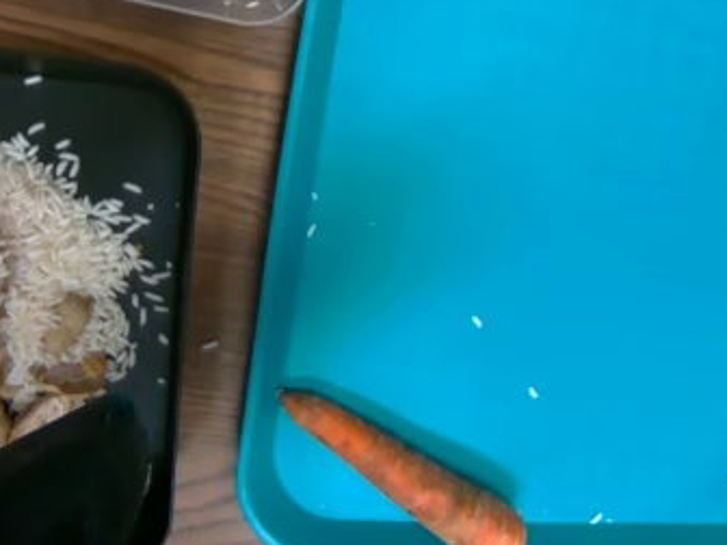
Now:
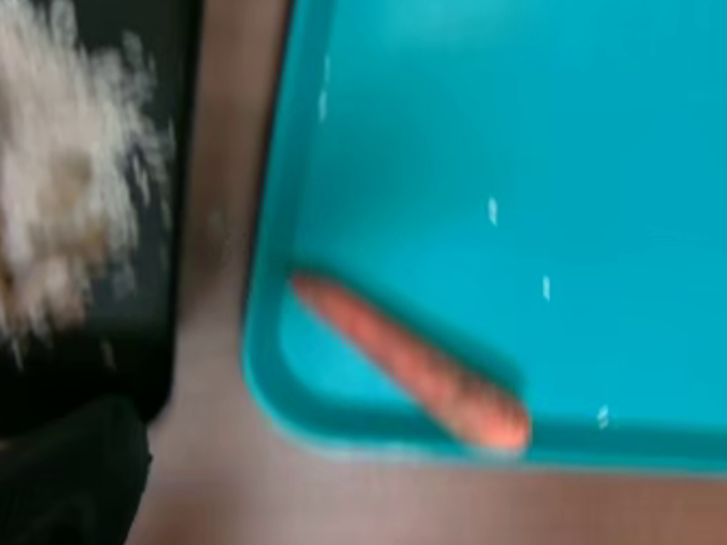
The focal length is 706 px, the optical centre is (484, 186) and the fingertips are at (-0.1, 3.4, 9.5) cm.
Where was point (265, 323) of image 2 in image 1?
[260, 447]
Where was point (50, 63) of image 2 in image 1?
[56, 213]
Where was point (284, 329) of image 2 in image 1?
[279, 454]
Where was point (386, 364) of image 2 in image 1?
[379, 480]
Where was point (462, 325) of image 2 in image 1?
[452, 436]
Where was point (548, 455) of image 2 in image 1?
out of view
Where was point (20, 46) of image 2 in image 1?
[28, 199]
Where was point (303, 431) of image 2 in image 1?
out of view
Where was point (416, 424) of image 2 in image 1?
[412, 543]
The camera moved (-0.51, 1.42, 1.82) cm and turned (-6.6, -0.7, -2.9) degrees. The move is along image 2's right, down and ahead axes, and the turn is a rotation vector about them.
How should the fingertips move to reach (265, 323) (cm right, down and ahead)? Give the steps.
Match in image 1: (260, 447)
Lens distortion: small, but the parallax is too slight for a reliable depth
Depth ≈ 28.3 cm
Right of the camera = (x - centre x) * depth / focal length = (265 - 484) * 28.3 / 706 = -8.8 cm
Down from the camera = (y - centre y) * depth / focal length = (323 - 186) * 28.3 / 706 = 5.5 cm
From the fingertips = (right, down, depth) - fingertips = (-8.8, 5.5, 28.3) - (-0.1, 3.4, 9.5) = (-8.7, 2.1, 18.8) cm
Is that point where the fingertips would close? no
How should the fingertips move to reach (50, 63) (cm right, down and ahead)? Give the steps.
Match in image 1: (56, 213)
Lens distortion: small
With the camera's turn undone = (56, 213) rotated by (6.6, 0.7, 2.9) degrees = (67, 110)
Parallax in y = 110 - 63 = 47 px
Pixels from centre = 110 - 186 = -76 px
Depth = (focal length * move down - pixels from centre * move ahead) / parallax = (706 * 1.42 - (-76) * 1.82) / 47 = (1002.52 - (-138.32)) / 47 = 1140.84 / 47 = 24.3 cm
Right of the camera ≈ -15.1 cm
Down from the camera ≈ -4.3 cm
From the fingertips = (right, down, depth) - fingertips = (-15.1, -4.3, 24.3) - (-0.1, 3.4, 9.5) = (-15.0, -7.7, 14.8) cm
Is that point where the fingertips would close? no
